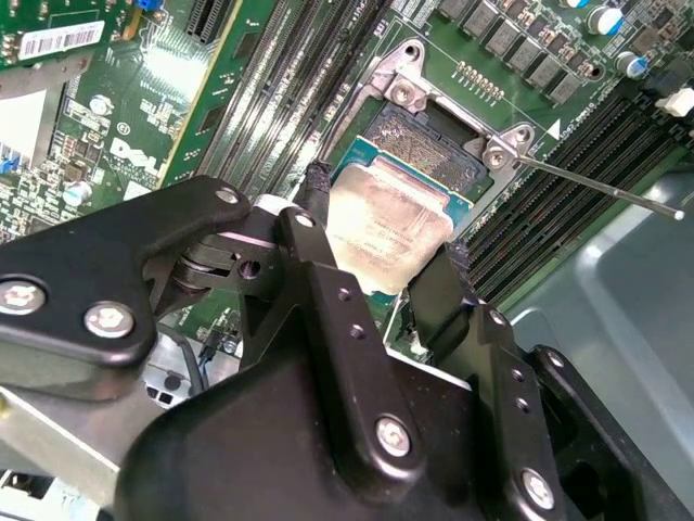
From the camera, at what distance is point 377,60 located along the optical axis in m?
0.16

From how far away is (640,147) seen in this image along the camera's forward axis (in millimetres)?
170

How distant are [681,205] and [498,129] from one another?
8.1 cm

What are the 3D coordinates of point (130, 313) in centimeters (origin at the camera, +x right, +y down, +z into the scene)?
(-3.2, 0.8, 6.3)

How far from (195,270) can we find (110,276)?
0.03 metres

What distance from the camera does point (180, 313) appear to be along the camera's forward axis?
0.24m

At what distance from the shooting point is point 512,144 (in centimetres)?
17.4

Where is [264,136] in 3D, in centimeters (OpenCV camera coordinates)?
(-3.3, -4.9, 17.4)

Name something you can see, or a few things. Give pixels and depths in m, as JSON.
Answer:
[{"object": "thin lever rod", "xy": [607, 190], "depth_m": 0.130}, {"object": "cpu", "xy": [390, 233], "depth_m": 0.144}]

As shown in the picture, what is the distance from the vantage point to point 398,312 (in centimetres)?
22.9

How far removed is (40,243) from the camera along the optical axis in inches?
2.60

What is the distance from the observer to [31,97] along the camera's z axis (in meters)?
0.16

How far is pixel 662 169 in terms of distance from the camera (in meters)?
0.18

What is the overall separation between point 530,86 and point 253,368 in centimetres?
15.0

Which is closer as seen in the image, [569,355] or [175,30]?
[175,30]

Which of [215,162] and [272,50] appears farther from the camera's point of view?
[215,162]

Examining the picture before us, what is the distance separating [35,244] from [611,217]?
8.35 inches

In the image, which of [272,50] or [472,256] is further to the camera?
[472,256]
